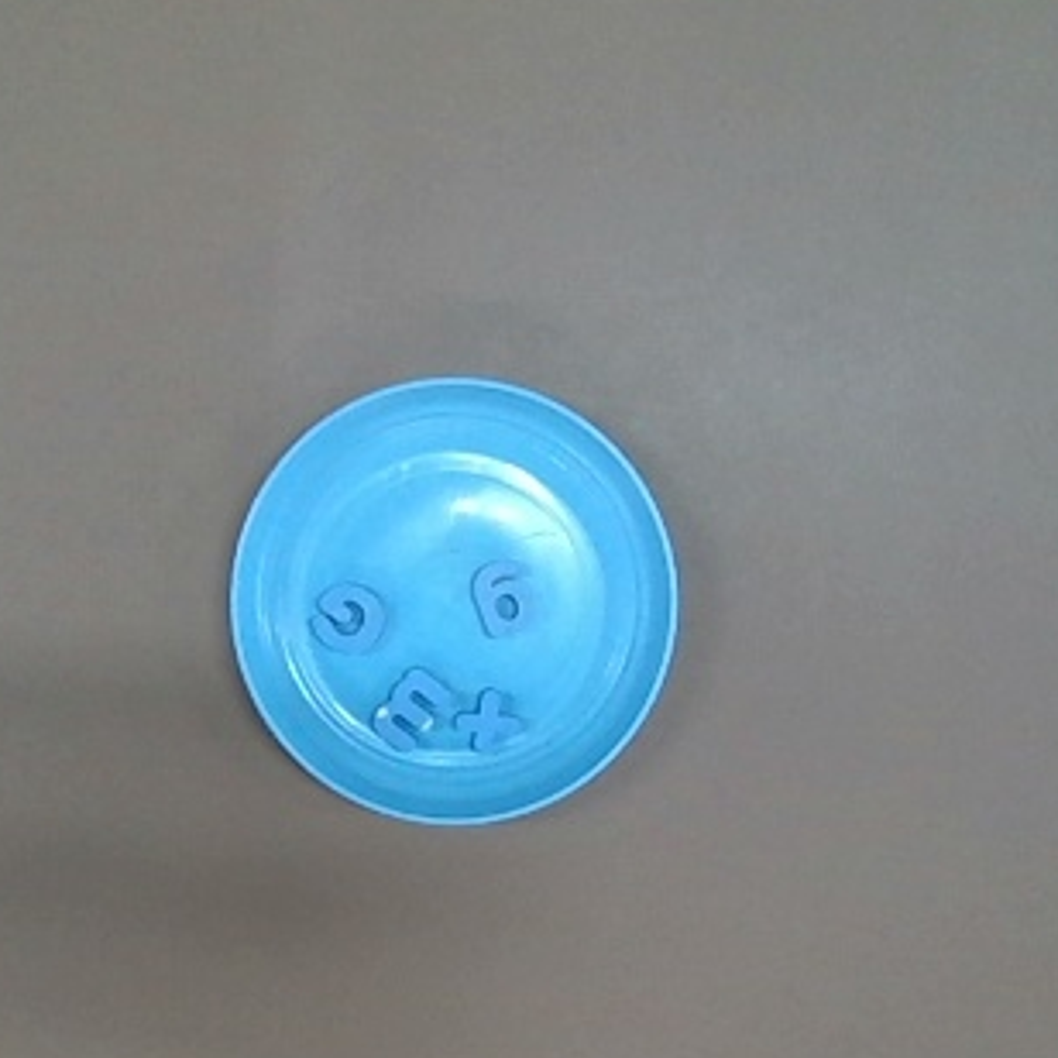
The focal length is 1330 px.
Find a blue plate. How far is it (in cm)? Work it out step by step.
Pixel: (455, 582)
Edges: (231, 601), (674, 601)
Span in pixels = 674 - 231 = 443 px
True span ≈ 19.7 cm
Depth = focal length * true span / span in pixels = 1330 * 19.7 / 443 = 59.1 cm
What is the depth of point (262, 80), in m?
0.576
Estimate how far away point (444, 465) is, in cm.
59.5
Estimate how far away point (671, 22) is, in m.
0.567
